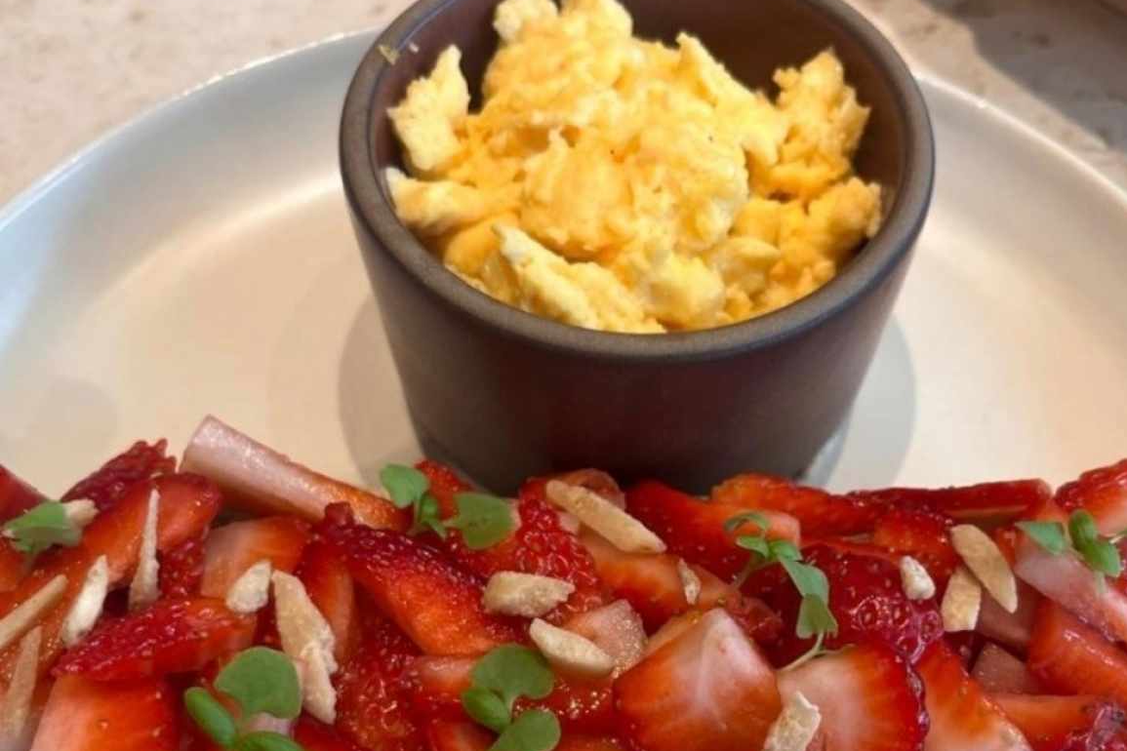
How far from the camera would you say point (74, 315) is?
I'd estimate 31.8 cm.
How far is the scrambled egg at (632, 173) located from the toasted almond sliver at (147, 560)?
Best guess: 8.9 cm.
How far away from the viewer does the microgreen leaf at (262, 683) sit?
The depth is 23.9 cm.
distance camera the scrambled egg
Roughly 27.0 cm.
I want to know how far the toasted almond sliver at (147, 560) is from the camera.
I'd estimate 25.2 cm.
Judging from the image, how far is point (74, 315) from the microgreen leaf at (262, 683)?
That's roughly 10.9 cm.
